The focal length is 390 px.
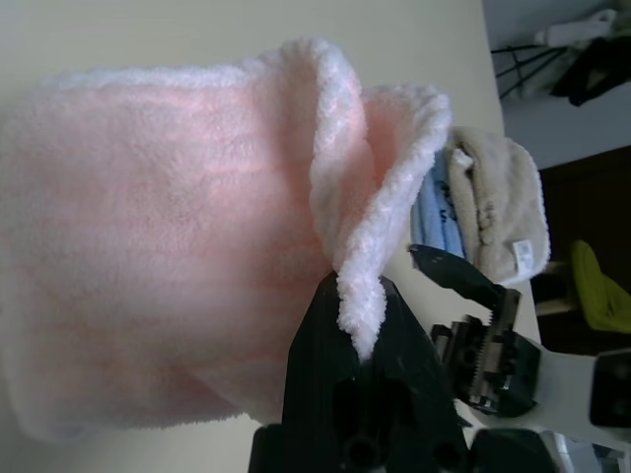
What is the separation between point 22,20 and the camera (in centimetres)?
18.1

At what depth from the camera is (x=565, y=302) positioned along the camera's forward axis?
1734mm

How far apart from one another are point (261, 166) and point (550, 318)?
2.11m

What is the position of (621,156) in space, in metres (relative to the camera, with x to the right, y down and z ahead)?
(1.654, -0.449, 2.067)

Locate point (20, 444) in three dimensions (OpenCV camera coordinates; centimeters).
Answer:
(-11.6, 8.1, 15.1)

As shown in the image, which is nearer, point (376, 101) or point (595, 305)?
point (376, 101)

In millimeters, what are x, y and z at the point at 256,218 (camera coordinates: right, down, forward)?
(-19, -7, 126)

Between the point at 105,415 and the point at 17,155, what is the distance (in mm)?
87

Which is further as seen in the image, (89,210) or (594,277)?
(594,277)

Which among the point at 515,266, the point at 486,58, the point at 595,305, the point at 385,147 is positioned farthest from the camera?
the point at 595,305

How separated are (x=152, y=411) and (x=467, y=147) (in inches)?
14.19

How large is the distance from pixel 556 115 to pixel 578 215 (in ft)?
1.92

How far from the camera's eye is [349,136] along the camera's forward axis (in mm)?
113

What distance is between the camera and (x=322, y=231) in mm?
115

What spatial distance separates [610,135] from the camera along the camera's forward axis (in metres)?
2.08

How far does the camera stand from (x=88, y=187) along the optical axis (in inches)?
4.82

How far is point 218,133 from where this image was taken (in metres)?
0.13

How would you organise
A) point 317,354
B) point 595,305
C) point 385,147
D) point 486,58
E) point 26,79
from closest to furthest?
1. point 317,354
2. point 385,147
3. point 26,79
4. point 486,58
5. point 595,305

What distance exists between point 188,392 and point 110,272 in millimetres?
44

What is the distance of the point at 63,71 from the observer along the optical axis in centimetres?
18.8

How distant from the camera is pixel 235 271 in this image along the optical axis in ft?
0.40

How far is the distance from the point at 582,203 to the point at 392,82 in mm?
2184

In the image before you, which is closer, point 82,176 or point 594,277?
point 82,176
